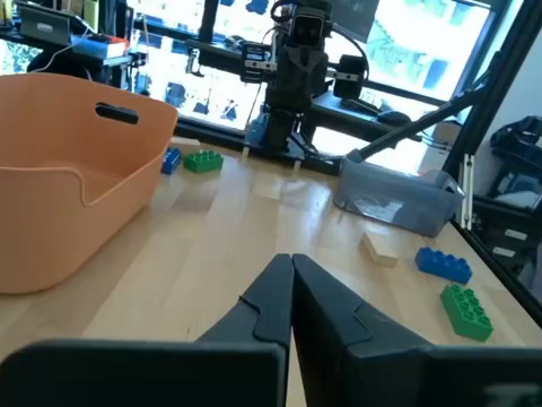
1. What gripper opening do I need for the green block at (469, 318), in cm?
3.9 centimetres.
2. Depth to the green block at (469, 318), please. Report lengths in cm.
38.0 centimetres.
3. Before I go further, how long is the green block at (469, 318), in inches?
2.6 inches.
